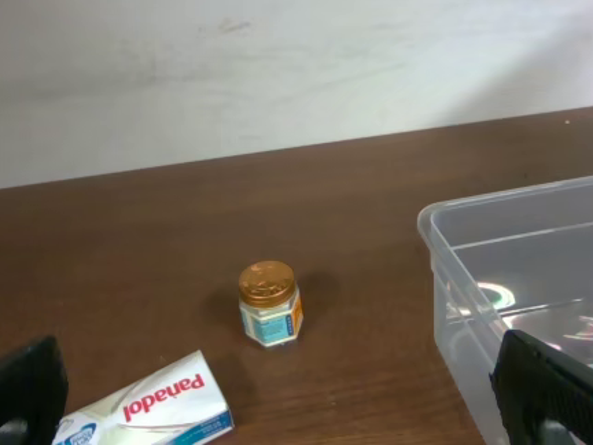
Prompt: What is the distance that the fingertips are from the box at 577,260? Use a full sentence.
Response: Measured at the fingertips, my distance to the box at 577,260 is 28.1 cm.

Prompt: Is the jar at 272,315 left or right of the gripper, and by how much? Use a full sentence.
Response: The sideways correction needed to align the end effector with the jar at 272,315 is 0.7 cm to the left.

Prompt: What is the remaining forward travel for the fingers to reach the jar at 272,315? Use a full sentence.
Response: Ignoring sideways offset, the jar at 272,315 is ahead of the fingertips along the approach axis by 17.0 cm.

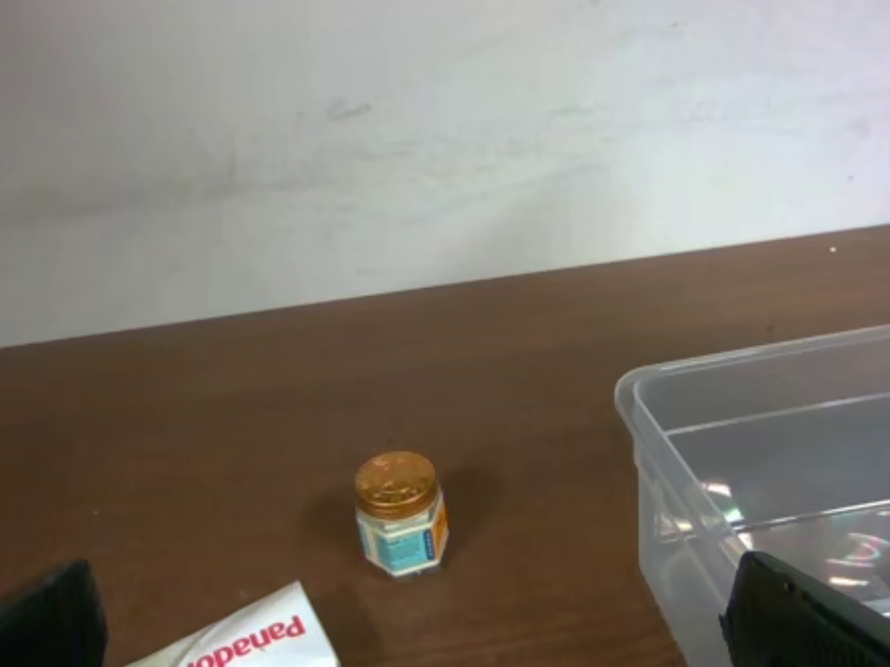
Prompt: What is the distance that the fingertips are from the jar at 404,530? Use a full sentence.
Response: Measured at the fingertips, my distance to the jar at 404,530 is 21.7 cm.

Prompt: Is the box at 847,450 left or right of the gripper, and by how much? Use a full sentence.
Response: The sideways correction needed to align the end effector with the box at 847,450 is 19.7 cm to the right.

Prompt: What is the remaining forward travel for the fingers to reach the box at 847,450? Use a full sentence.
Response: Ignoring sideways offset, the box at 847,450 is ahead of the fingertips along the approach axis by 17.7 cm.

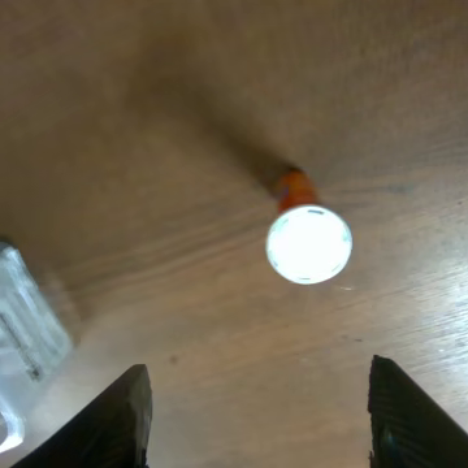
Prompt: What is the distance that the fingertips are from the white cap at 308,235? Use a full sentence.
Response: Measured at the fingertips, my distance to the white cap at 308,235 is 9.3 cm.

